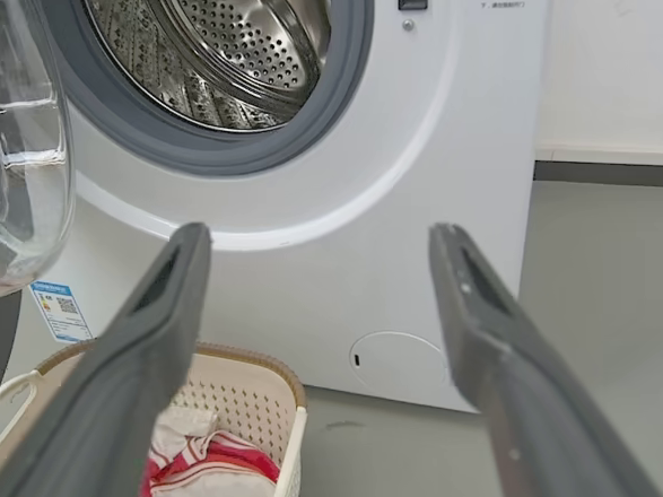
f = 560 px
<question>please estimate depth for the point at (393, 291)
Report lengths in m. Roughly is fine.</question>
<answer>0.57 m</answer>
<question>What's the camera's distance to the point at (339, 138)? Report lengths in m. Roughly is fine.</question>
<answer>0.50 m</answer>
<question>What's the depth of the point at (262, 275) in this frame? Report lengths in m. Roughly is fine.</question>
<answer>0.60 m</answer>
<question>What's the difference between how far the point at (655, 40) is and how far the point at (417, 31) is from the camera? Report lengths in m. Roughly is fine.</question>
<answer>0.47 m</answer>
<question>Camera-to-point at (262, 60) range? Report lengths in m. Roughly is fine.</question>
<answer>0.87 m</answer>
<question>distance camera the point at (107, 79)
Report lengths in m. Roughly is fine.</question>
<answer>0.57 m</answer>
